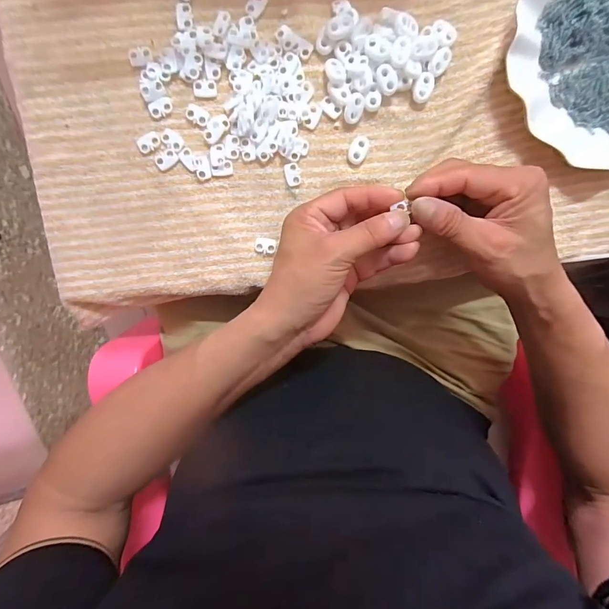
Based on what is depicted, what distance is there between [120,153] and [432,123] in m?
0.263

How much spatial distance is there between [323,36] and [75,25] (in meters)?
0.194

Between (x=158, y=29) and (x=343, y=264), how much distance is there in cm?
24.1

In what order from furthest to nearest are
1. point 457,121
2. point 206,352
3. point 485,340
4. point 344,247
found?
point 485,340 > point 457,121 > point 206,352 > point 344,247

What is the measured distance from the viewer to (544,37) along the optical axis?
28.3 centimetres

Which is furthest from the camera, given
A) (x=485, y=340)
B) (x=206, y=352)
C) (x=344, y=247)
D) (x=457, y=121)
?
(x=485, y=340)

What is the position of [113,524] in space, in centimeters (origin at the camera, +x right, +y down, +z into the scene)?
(-15.1, 17.4, 28.0)

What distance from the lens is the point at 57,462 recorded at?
0.888ft

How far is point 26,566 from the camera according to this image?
0.802 feet

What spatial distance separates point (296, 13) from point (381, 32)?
0.069m

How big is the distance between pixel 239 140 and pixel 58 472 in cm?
29.5

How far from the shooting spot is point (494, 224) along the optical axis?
0.242 meters

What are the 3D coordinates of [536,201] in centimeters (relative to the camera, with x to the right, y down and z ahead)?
(15.3, -6.8, 23.3)

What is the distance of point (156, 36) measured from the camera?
0.927 feet

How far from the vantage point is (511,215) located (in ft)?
0.785

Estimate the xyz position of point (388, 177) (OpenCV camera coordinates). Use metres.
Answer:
(0.074, -0.111, 0.310)

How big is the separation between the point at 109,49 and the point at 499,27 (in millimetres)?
317

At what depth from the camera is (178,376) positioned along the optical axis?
0.909 ft

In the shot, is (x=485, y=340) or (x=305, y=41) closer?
(x=305, y=41)

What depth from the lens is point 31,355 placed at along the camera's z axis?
81.1cm

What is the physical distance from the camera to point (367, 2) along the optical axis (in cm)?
28.7

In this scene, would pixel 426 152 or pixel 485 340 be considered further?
pixel 485 340

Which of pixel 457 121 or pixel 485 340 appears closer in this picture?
pixel 457 121
